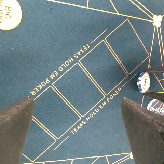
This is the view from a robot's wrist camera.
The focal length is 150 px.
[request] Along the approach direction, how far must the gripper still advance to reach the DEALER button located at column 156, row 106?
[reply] roughly 8.8 cm
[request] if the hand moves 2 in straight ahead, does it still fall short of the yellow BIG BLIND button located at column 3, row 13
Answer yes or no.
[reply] yes
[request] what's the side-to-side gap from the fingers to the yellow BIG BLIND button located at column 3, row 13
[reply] left: 11.0 cm
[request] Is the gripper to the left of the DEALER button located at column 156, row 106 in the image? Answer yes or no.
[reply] yes
